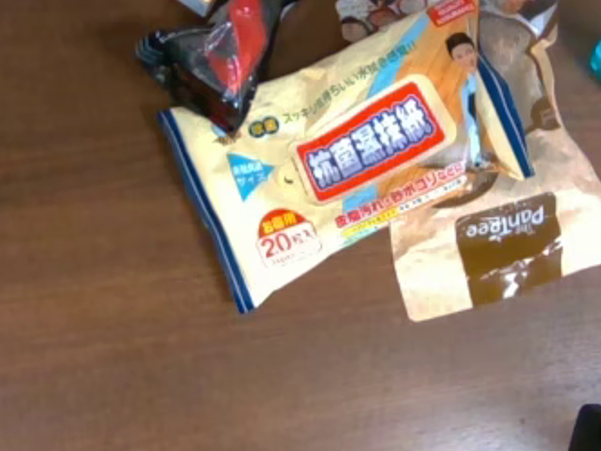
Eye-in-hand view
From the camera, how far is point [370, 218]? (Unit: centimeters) About 34.9 centimeters.
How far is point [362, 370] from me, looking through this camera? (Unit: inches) I'd estimate 15.6 inches.
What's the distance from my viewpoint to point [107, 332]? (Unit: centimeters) The depth is 36.1 centimeters.
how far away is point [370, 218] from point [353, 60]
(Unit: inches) About 4.0 inches.
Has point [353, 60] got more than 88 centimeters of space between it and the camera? nope
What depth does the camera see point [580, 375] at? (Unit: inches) 17.1 inches.
